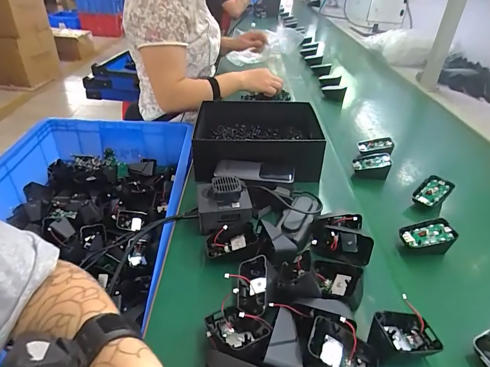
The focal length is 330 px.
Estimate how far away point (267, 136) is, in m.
0.620
